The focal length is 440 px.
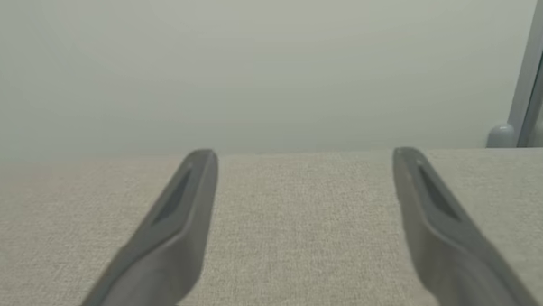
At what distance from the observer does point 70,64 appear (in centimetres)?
62.6

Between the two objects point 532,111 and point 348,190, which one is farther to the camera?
point 532,111

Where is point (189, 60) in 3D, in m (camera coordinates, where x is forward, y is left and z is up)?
(0.622, 0.112, 0.129)

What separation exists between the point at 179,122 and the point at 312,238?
42.3cm

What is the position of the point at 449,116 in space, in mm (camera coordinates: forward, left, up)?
(662, -278, 56)

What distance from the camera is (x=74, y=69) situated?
629mm

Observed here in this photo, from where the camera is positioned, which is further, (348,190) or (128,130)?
(128,130)

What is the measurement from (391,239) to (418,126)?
42.7 centimetres

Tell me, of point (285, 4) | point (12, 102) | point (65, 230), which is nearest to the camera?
point (65, 230)

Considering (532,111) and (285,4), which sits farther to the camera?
(532,111)

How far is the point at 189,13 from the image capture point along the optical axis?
1.932 feet

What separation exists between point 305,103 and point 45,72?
0.37 meters

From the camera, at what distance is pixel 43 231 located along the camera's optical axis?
0.33 m

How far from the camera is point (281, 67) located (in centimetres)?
62.5

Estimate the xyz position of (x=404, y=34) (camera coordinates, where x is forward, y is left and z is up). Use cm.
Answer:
(59.8, -18.7, 16.6)

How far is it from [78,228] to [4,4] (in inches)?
16.25

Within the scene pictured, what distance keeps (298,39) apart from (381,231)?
378 millimetres

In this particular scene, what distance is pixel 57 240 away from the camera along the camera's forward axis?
0.32 meters

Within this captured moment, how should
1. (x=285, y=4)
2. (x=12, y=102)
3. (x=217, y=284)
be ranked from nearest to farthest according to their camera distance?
(x=217, y=284)
(x=285, y=4)
(x=12, y=102)

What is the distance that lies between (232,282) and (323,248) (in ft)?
0.20

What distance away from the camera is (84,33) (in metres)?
0.60

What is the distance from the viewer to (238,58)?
0.62m

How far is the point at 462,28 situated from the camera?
59.2 cm
